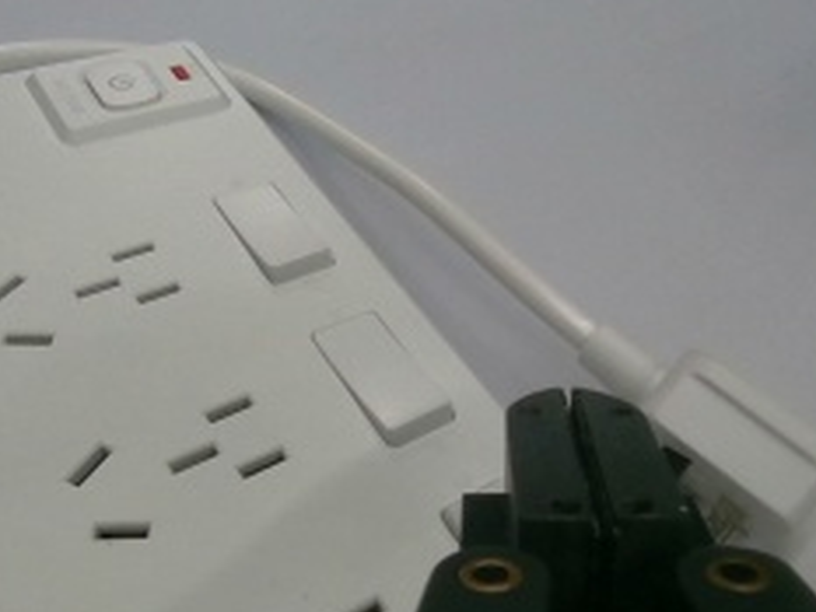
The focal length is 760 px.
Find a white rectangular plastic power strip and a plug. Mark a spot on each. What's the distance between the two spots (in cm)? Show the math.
White rectangular plastic power strip: pixel (208, 417), depth ≈ 12.9 cm
Plug: pixel (765, 466), depth ≈ 13.1 cm
Gap across the image ≈ 9.6 cm
Depth gap = 13.1 - 12.9 = 0.2 cm
Straight-line distance = √(gap across the image² + depth gap²) = √(9.6² + 0.2²) = 9.6 cm
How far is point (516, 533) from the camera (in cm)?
8.2
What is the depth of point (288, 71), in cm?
23.5
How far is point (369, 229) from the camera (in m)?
0.198
